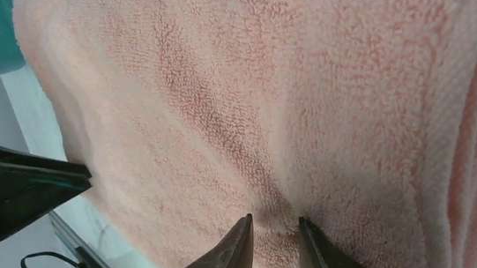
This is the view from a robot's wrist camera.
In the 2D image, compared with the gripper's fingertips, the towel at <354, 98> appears higher.
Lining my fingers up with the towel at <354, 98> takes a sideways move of 0.023m to the right.
